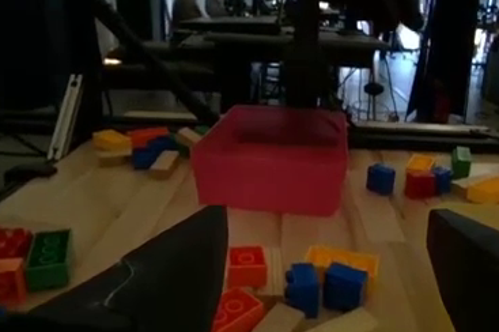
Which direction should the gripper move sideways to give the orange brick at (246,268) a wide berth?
Right.
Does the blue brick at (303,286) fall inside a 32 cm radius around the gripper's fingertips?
Yes.
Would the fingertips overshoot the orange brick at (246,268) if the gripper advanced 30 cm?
Yes.
